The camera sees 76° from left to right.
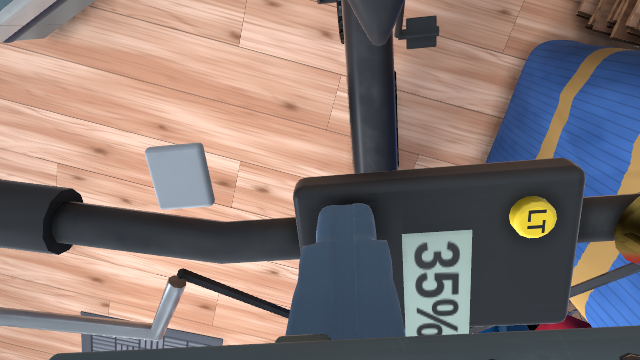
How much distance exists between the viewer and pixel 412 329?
0.608 ft

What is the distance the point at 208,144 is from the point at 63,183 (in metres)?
0.50

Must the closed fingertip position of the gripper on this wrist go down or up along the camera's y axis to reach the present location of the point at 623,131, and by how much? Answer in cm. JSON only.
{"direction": "up", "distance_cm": 9.1}

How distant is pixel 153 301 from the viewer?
144.3 centimetres

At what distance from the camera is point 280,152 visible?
3.978 ft

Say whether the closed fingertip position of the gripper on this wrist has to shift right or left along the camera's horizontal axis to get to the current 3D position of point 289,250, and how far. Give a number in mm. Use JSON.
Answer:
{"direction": "left", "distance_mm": 25}

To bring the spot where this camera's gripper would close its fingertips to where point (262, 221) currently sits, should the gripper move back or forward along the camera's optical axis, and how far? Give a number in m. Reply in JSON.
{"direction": "forward", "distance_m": 0.040}

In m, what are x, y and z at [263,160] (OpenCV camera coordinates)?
(-0.168, -0.058, 1.225)

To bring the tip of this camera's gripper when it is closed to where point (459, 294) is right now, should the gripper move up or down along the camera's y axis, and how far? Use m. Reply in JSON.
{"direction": "down", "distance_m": 0.031}

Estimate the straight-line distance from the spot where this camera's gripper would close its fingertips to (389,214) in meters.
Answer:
0.02

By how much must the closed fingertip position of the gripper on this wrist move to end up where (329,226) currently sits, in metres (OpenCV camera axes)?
(-0.007, -0.002, -0.021)

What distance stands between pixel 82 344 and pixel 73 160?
2.411 ft

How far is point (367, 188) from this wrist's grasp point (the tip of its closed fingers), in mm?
17

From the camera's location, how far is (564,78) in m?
0.81

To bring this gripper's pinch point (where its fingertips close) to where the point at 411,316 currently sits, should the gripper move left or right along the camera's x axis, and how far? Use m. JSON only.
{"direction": "right", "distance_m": 0.030}

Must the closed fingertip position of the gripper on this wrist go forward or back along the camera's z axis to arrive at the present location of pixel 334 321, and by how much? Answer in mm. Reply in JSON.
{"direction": "back", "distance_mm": 64}

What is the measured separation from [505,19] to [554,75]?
27.5 centimetres

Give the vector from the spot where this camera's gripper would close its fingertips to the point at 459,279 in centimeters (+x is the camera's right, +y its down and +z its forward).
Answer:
(4.8, 2.4, 1.2)

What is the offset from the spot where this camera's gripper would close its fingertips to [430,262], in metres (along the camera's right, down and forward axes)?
(0.035, 0.016, 0.010)

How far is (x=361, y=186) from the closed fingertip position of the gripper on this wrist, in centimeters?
1.7
